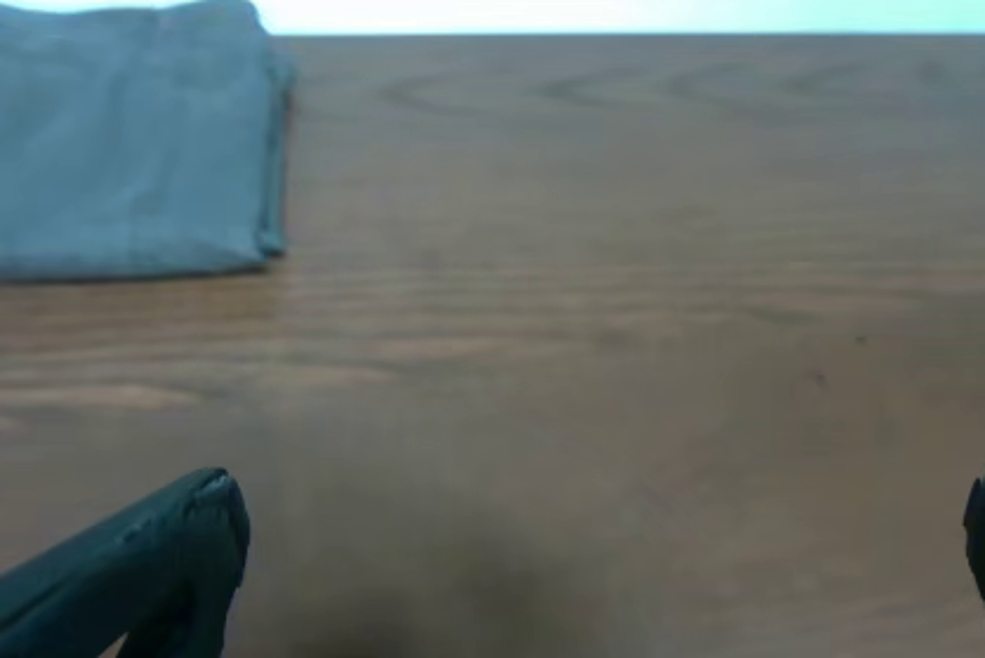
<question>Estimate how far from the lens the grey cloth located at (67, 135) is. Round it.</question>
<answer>36 cm</answer>
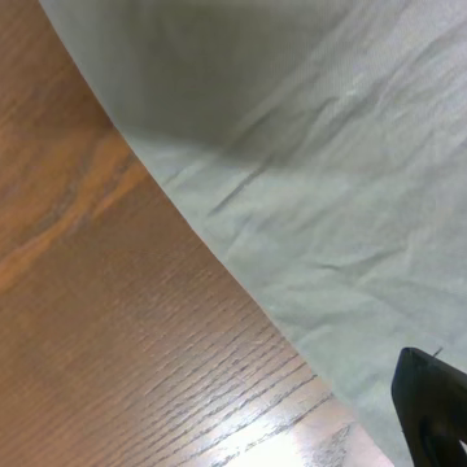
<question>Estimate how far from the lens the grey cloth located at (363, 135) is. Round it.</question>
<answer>21 cm</answer>
